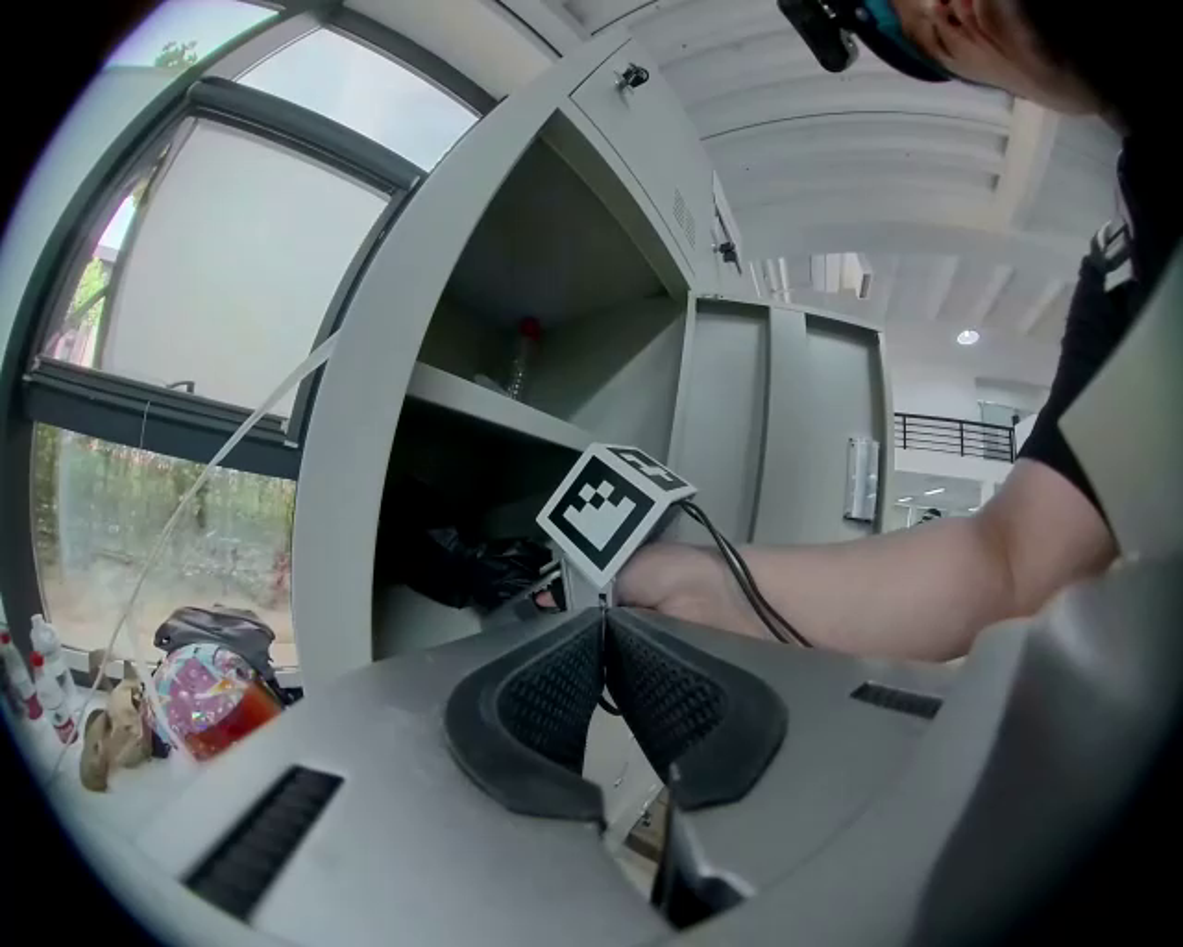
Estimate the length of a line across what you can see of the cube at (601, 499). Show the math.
Actual size ≈ 6.7 cm
Endpoints: (570, 472), (646, 539)
Size in pixels = √((646 - 570)² + (539 - 472)²) = 101 px
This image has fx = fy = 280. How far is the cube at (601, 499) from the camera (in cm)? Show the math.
Depth = focal length · actual size / size in pixels = 280 · 6.7 / 101 = 18.6 cm
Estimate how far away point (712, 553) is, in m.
0.188
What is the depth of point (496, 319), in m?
0.466
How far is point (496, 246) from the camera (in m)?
0.276
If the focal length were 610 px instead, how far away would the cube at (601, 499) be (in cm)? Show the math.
Depth = focal length · actual size / size in pixels = 610 · 6.7 / 101 = 40.5 cm
